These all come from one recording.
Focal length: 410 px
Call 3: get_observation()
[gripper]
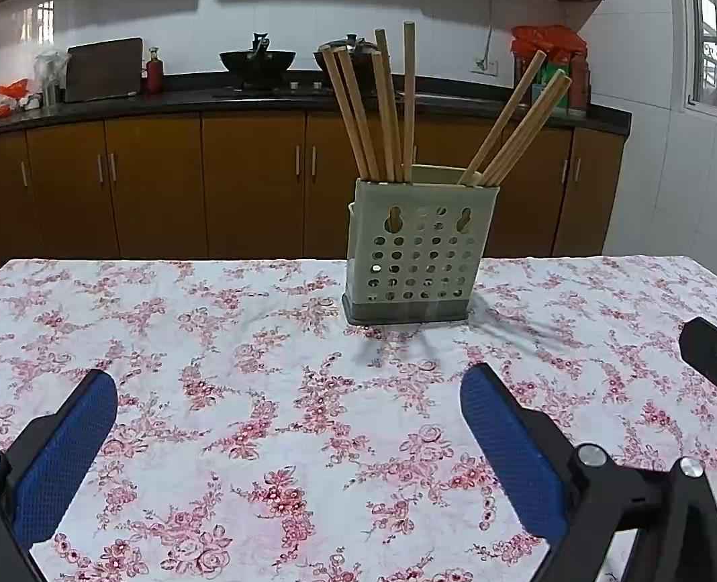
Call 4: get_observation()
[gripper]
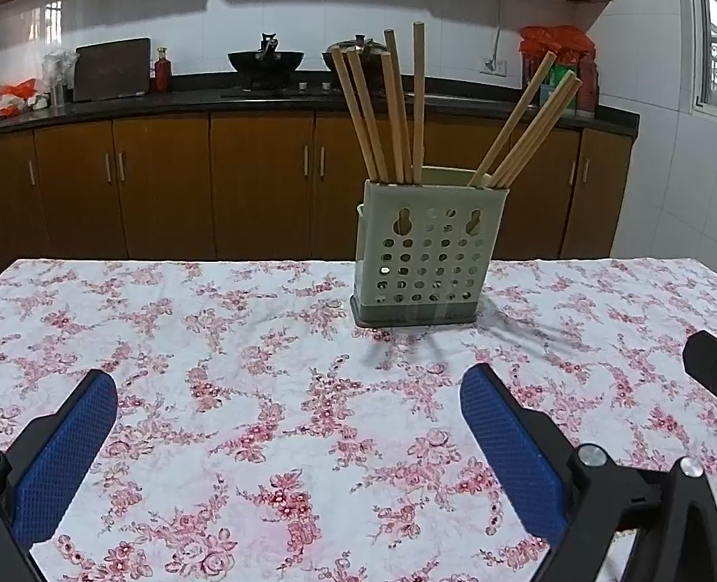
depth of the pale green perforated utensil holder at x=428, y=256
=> About 1.3 ft.
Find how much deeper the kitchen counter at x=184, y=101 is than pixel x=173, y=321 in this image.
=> About 3.2 ft.
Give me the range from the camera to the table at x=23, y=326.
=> About 1.1 ft.
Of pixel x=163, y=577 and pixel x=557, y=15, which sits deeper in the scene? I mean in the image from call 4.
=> Pixel x=557, y=15.
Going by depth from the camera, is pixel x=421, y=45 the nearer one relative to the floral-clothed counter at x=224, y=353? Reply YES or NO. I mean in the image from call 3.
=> NO.
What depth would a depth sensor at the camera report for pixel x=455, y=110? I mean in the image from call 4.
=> About 4.8 ft.
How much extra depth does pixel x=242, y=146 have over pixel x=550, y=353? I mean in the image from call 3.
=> About 3.3 ft.
